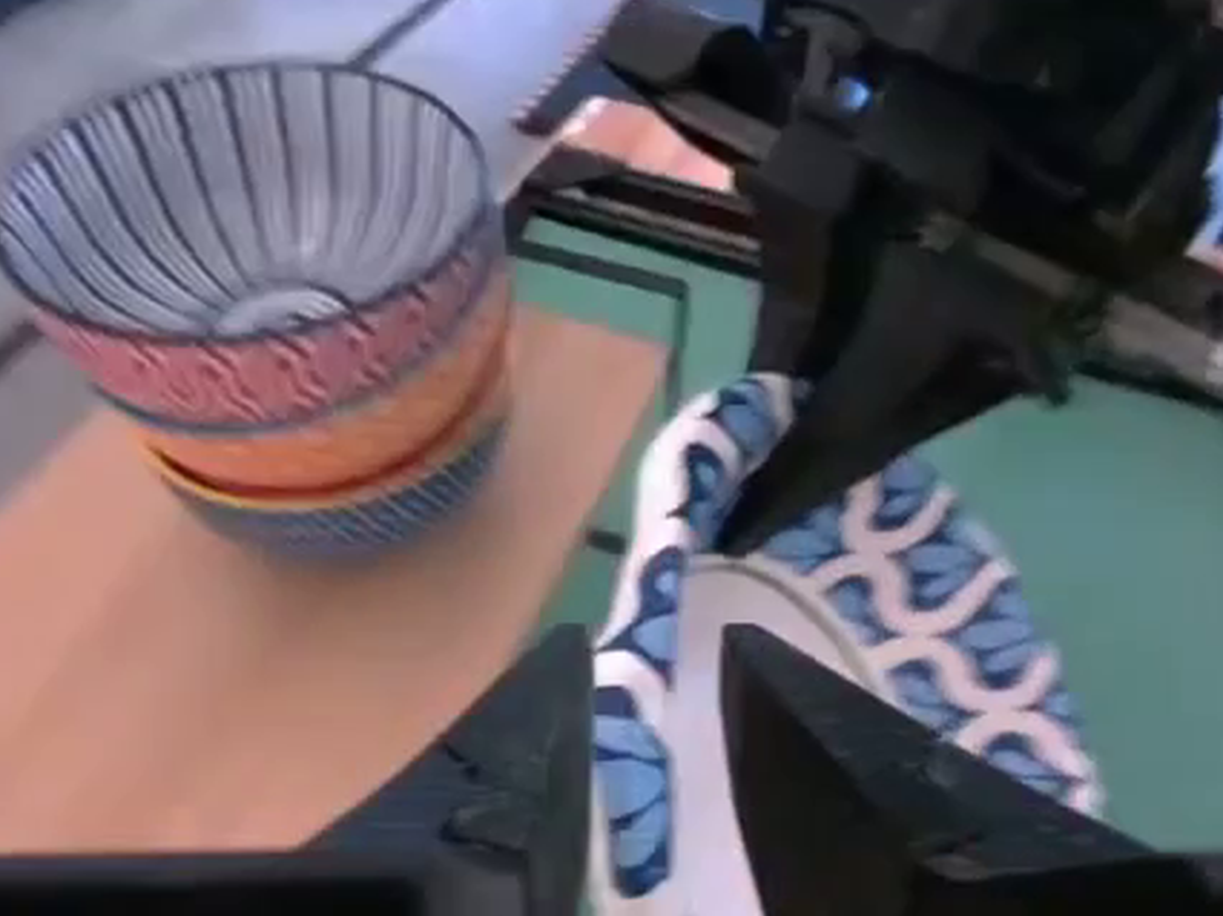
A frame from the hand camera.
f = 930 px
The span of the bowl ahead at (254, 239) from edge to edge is 0.117 m.
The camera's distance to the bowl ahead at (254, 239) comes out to 0.267 m.
